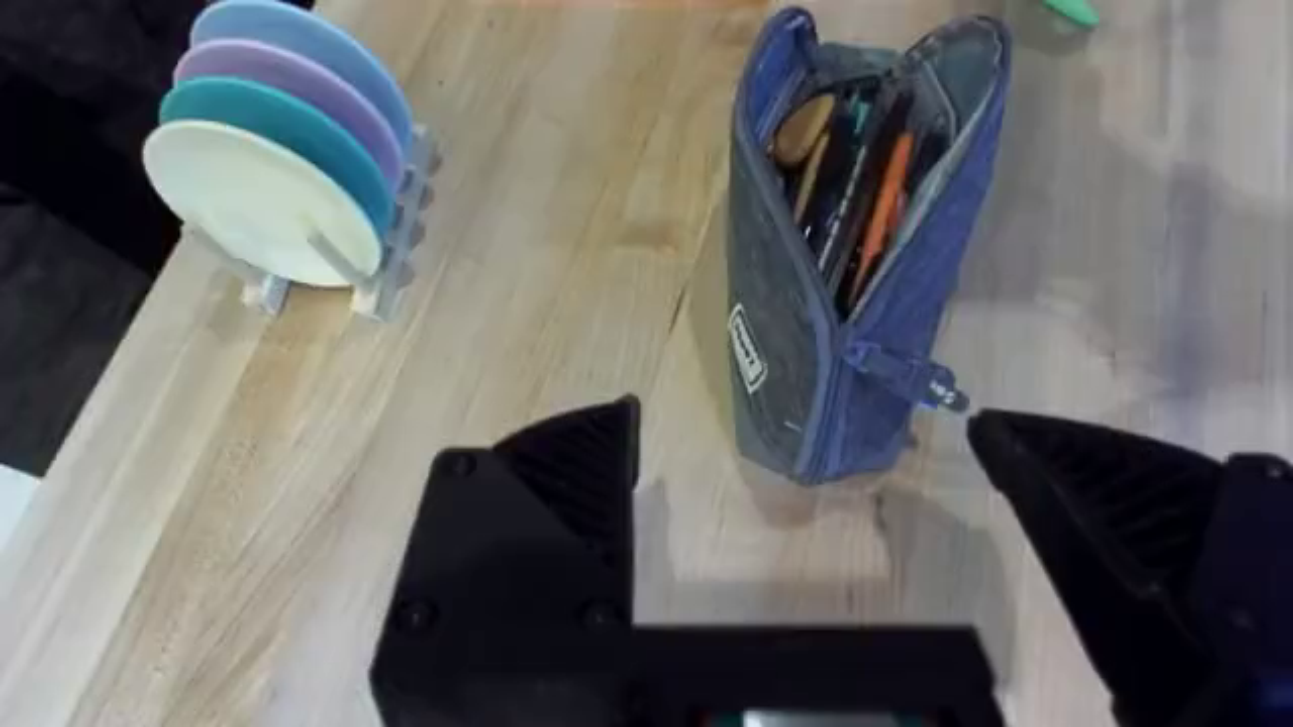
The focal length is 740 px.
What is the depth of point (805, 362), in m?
0.296
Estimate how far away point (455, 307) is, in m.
0.412
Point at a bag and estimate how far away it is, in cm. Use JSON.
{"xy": [833, 376], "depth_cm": 28.5}
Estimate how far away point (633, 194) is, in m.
0.424
